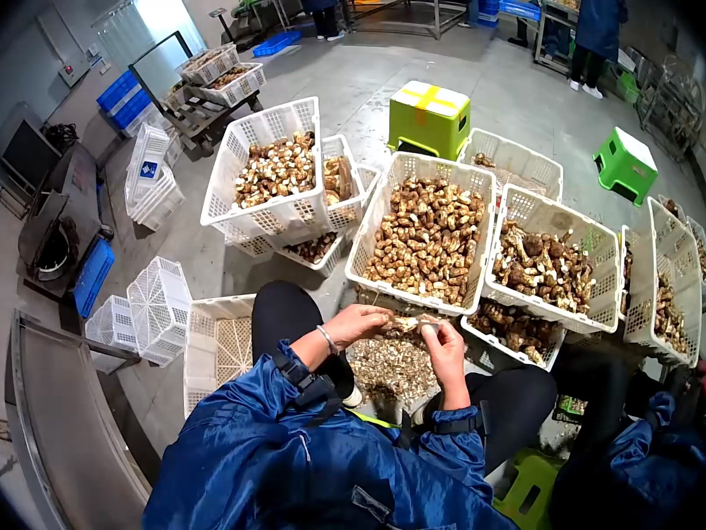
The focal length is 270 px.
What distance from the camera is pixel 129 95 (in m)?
3.11

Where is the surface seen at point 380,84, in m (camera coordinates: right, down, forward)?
(0.233, -1.448, 1.810)

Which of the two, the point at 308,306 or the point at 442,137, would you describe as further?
the point at 442,137

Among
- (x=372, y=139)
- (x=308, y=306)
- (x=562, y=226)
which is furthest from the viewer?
(x=372, y=139)

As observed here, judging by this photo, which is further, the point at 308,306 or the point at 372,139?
the point at 372,139

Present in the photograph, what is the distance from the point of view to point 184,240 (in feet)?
4.65

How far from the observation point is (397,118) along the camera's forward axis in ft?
3.89

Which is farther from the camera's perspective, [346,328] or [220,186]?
[220,186]

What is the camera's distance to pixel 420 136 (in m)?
1.18

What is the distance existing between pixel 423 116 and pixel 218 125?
1.50 m

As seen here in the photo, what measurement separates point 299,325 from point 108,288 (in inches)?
86.26

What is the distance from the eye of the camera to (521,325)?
734 mm

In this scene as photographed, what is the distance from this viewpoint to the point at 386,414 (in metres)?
0.84

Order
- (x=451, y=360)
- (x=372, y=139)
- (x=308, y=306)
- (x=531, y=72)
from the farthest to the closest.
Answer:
1. (x=531, y=72)
2. (x=372, y=139)
3. (x=308, y=306)
4. (x=451, y=360)

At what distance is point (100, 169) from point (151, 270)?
4.93 m

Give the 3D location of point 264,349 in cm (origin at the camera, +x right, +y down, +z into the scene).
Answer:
(-21.0, 20.2, 59.9)

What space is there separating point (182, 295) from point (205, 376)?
0.49 m

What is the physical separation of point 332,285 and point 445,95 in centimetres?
103.2

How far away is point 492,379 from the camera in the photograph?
18.88 inches

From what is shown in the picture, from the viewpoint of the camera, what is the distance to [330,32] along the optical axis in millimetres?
2888

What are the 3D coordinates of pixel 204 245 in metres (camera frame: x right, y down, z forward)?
(-0.809, -0.105, 1.319)

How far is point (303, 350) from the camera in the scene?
1.403 feet

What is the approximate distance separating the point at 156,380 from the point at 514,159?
221.5 centimetres
